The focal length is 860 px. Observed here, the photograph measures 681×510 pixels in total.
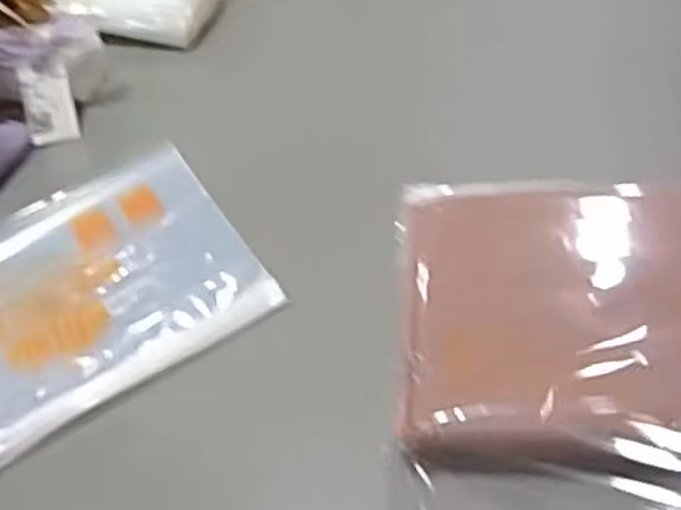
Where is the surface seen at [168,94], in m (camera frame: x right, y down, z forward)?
(-0.171, -0.163, 0.849)

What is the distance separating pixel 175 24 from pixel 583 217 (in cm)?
44.8

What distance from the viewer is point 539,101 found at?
825 mm

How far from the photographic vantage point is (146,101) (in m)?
0.841

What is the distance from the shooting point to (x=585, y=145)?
0.779m

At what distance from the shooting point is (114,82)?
0.837m

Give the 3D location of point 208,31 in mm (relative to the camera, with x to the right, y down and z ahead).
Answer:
(-139, -236, 880)

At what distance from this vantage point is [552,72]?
0.831 meters

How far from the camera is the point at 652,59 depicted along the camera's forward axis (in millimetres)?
774

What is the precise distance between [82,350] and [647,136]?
1.633 ft

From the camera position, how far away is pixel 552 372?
0.533m

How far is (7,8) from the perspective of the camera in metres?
0.743

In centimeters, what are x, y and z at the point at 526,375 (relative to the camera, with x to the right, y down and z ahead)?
(11.3, 6.9, 53.9)

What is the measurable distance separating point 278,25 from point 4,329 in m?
0.429

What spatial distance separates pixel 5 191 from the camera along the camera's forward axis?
76.3 cm

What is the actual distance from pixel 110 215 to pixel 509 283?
329 mm
